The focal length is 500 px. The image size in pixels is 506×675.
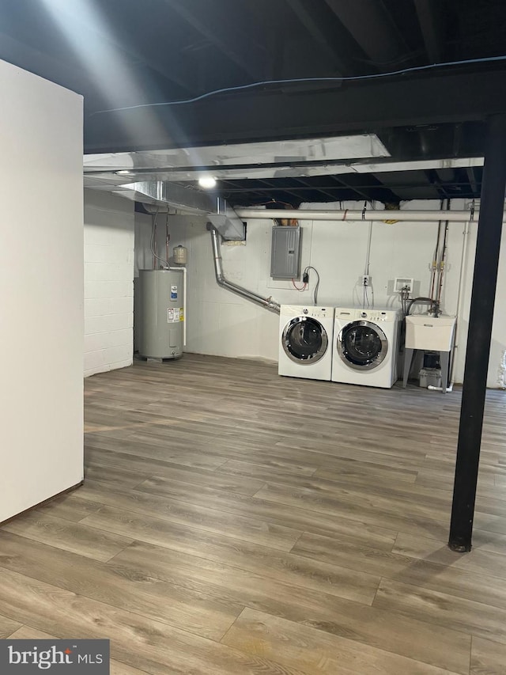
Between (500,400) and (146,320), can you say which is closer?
(500,400)

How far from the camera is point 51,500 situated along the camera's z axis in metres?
2.81

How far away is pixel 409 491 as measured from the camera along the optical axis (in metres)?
3.08

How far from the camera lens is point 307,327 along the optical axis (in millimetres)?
6047

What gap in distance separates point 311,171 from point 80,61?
178cm

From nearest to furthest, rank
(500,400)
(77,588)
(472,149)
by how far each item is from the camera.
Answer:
1. (77,588)
2. (472,149)
3. (500,400)

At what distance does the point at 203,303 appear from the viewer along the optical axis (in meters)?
7.46

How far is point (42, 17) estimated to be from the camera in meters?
2.39

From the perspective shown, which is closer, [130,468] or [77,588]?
[77,588]

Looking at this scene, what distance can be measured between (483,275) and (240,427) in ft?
7.92

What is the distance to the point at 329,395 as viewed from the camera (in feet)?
17.5

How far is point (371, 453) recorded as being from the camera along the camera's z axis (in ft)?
12.1

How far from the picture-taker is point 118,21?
2.36 m

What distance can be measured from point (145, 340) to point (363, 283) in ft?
9.74

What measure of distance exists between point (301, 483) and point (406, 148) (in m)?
2.30

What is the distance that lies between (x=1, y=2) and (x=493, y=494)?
12.1 feet

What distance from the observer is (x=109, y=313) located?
6.08 metres

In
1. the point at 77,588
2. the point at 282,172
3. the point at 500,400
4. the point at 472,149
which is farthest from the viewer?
the point at 500,400

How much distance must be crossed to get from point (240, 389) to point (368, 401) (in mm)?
1358

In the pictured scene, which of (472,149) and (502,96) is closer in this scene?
(502,96)

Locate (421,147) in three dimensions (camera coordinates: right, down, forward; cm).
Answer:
(112, -127, 336)

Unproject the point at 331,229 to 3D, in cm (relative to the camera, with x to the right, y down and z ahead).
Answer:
(102, -140, 655)

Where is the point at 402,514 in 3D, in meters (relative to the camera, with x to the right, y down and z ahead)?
(0.83, 0.98, 2.78)
